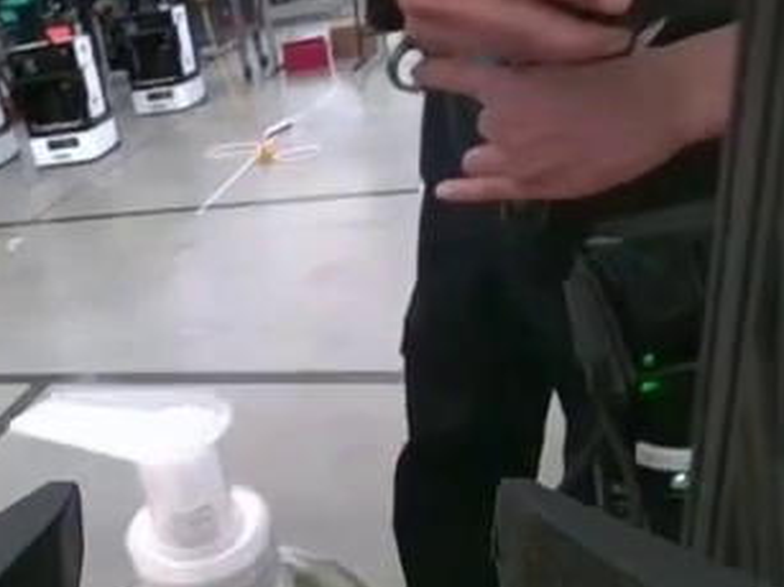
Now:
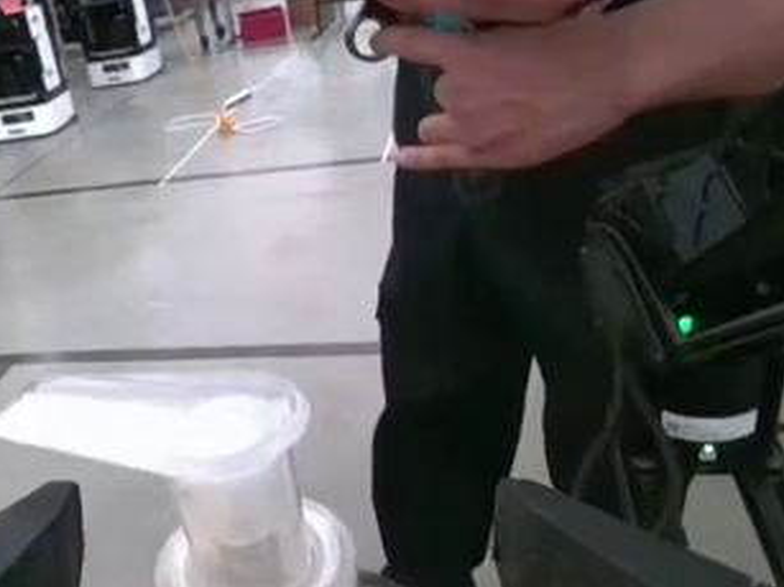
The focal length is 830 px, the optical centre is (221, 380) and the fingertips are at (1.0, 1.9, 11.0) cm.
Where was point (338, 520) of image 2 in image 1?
[262, 499]
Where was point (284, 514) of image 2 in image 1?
[217, 488]
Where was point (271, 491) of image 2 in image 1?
[206, 470]
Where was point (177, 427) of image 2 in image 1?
[145, 424]
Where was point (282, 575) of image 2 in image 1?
[216, 534]
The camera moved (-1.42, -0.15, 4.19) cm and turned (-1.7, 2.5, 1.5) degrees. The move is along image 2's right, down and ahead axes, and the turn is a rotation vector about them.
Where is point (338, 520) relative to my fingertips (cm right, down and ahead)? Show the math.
In image 1: (262, 499)
Lens distortion: small
With the camera's turn undone = (262, 499) rotated by (1.7, -2.5, -1.5) degrees = (228, 473)
Parallax in x = 228 - 338 = -110 px
Pixels from centre = 228 - 221 = 7 px
Depth = (focal length * move right - pixels from centre * move ahead) / parallax = (830 * (-1.42) - 7 * 4.19) / (-110) = (-1178.6 - 29.33) / (-110) = -1207.93 / (-110) = 11.0 cm
Right of the camera = (x - centre x) * depth / focal length = (338 - 221) * 11.0 / 830 = 1.6 cm
Down from the camera = (y - centre y) * depth / focal length = (520 - 380) * 11.0 / 830 = 1.9 cm
From the fingertips = (right, down, depth) - fingertips = (1.6, 1.9, 11.0) - (1.0, 1.9, 11.0) = (0.6, 0.0, 0.0) cm
Is that point where the fingertips would close? yes
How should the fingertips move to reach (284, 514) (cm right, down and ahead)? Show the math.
In image 1: (217, 488)
Lens distortion: small
With the camera's turn undone = (217, 488) rotated by (1.7, -2.5, -1.5) degrees = (183, 464)
Parallax in x = 183 - 284 = -101 px
Pixels from centre = 183 - 221 = -38 px
Depth = (focal length * move right - pixels from centre * move ahead) / parallax = (830 * (-1.42) - (-38) * 4.19) / (-101) = (-1178.6 - (-159.22)) / (-101) = -1019.38 / (-101) = 10.1 cm
Right of the camera = (x - centre x) * depth / focal length = (284 - 221) * 10.1 / 830 = 0.8 cm
Down from the camera = (y - centre y) * depth / focal length = (514 - 380) * 10.1 / 830 = 1.6 cm
From the fingertips = (right, down, depth) - fingertips = (0.8, 1.6, 10.1) - (1.0, 1.9, 11.0) = (-0.2, -0.3, -0.9) cm
Is that point where the fingertips would close? yes
